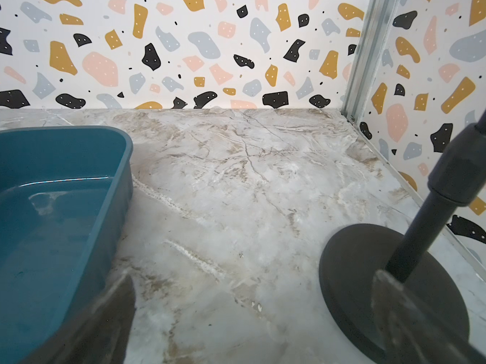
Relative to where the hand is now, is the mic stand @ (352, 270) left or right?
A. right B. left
A
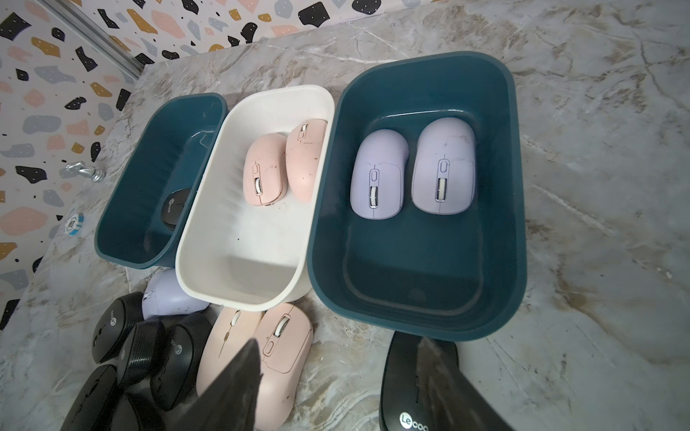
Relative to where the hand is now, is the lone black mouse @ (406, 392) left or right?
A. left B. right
B
